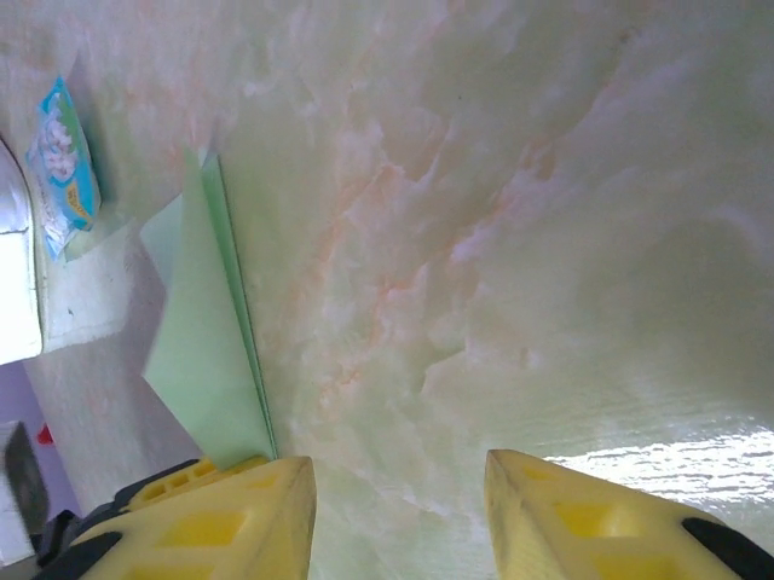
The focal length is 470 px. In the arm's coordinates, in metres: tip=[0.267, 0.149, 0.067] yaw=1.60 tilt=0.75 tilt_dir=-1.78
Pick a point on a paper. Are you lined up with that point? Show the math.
Paper: pixel (200, 373)
Going straight down, the gripper lands at: (530, 376)
Error right in the picture ≈ -0.142 m
Error up in the picture ≈ -0.030 m
Picture right, in the arm's axes = (cos(yaw), sin(yaw)) = (cos(1.60), sin(1.60)) = (-0.029, 1.000)
Picture up, in the arm's axes = (-sin(yaw), cos(yaw)) = (-1.000, -0.029)
Move = error right * picture right + error up * picture up = -0.142 * (-0.029, 1.000) + (-0.030) * (-1.000, -0.029) = (0.034, -0.141) m
Goal = tip + move = (0.267, 0.149) + (0.034, -0.141) = (0.301, 0.008) m
Length of the move = sqrt(0.034^2 + (-0.141)^2) = 0.145 m
Lined up (within 0.02 m)? 0.145 >= 0.02, so no
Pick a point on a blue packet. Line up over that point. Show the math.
Blue packet: pixel (57, 156)
Going straight down, the gripper lands at: (530, 376)
Error right in the picture ≈ -0.303 m
Error up in the picture ≈ 0.069 m
Picture right, in the arm's axes = (cos(yaw), sin(yaw)) = (cos(1.60), sin(1.60)) = (-0.029, 1.000)
Picture up, in the arm's axes = (-sin(yaw), cos(yaw)) = (-1.000, -0.029)
Move = error right * picture right + error up * picture up = -0.303 * (-0.029, 1.000) + 0.069 * (-1.000, -0.029) = (-0.060, -0.305) m
Goal = tip + move = (0.267, 0.149) + (-0.060, -0.305) = (0.207, -0.156) m
Length of the move = sqrt((-0.060)^2 + (-0.305)^2) = 0.311 m
Lined up before the move (within 0.02 m)? 0.311 >= 0.02, so no
